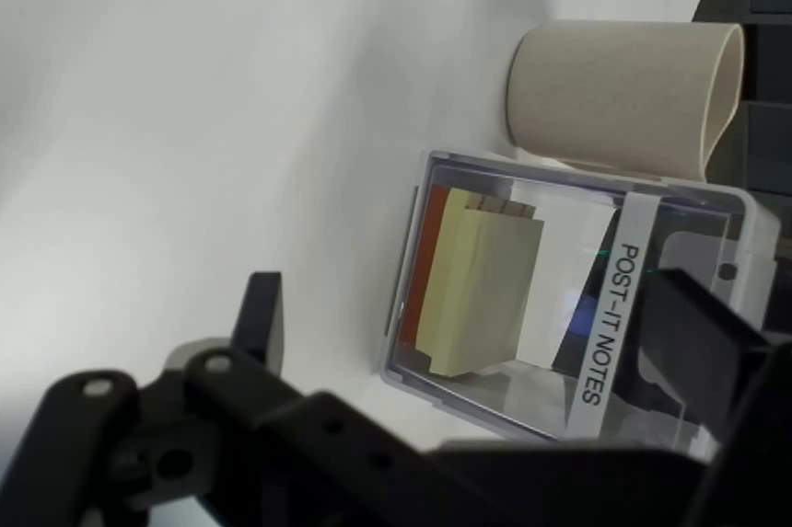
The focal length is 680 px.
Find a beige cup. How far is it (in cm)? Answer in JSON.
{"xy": [624, 86], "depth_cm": 33.1}
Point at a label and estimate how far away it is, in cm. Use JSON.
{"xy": [636, 218], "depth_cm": 25.4}
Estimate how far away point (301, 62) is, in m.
0.242
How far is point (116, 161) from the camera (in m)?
0.190
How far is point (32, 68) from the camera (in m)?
0.166
